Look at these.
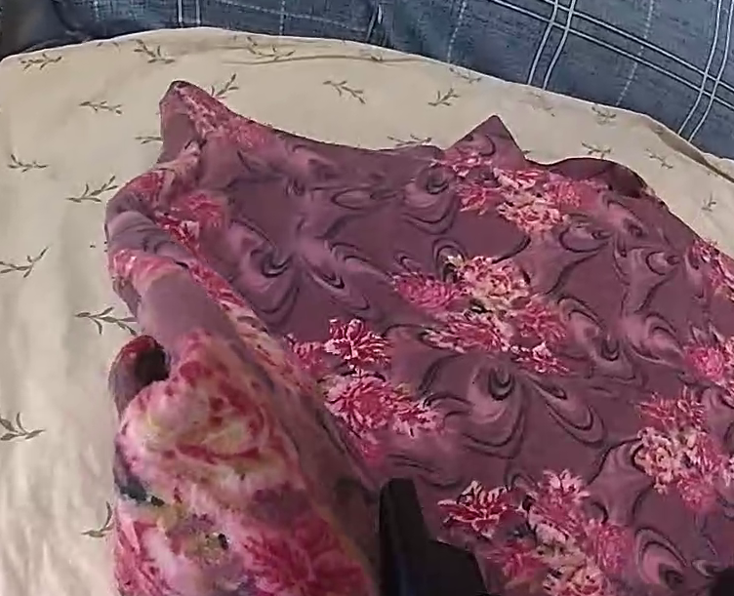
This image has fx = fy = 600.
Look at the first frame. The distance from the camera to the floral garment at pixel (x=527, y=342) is 23.7 cm.
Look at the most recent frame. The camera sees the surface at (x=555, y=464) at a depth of 20.1 cm.
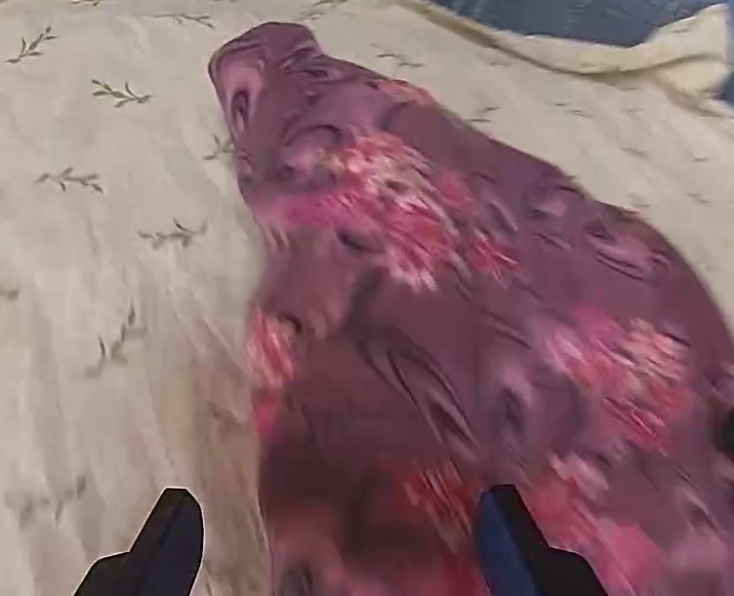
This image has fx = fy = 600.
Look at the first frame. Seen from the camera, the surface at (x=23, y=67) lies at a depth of 30.7 cm.
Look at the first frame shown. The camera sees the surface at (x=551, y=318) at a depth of 24.8 cm.
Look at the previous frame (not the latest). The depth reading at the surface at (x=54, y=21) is 39.5 cm.
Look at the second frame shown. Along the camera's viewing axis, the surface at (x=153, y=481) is 16.6 cm out.
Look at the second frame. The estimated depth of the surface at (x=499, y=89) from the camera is 33.7 cm.
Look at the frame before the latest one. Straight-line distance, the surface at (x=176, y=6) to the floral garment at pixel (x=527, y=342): 37.1 cm.
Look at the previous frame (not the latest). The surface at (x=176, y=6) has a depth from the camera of 41.6 cm.
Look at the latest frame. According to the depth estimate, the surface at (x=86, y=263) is 19.3 cm from the camera.
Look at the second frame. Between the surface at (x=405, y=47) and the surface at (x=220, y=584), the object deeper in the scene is the surface at (x=405, y=47).
